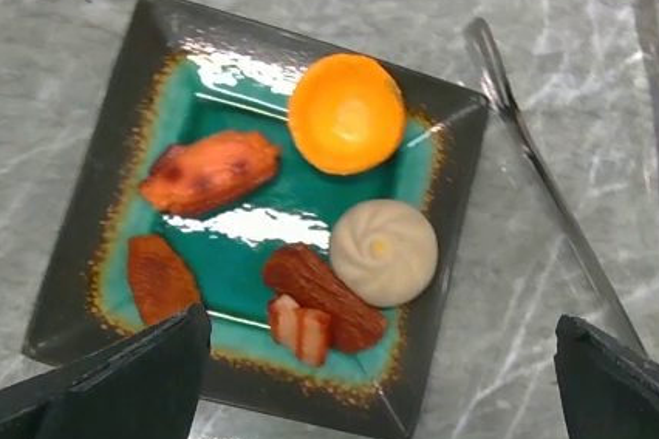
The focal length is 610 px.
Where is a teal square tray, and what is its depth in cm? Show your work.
Position in the image: (201, 71)
Edge pixels: (80, 173), (452, 262)
Apparent span = sqrt((452 - 80)**2 + (262 - 173)**2) = 382 px
Physical span ~ 20.8 cm
Depth = focal length * physical span / apparent span = 610 * 20.8 / 382 = 33.2 cm
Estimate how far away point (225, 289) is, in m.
0.338
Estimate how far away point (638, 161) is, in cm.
39.6
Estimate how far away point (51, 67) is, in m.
0.343
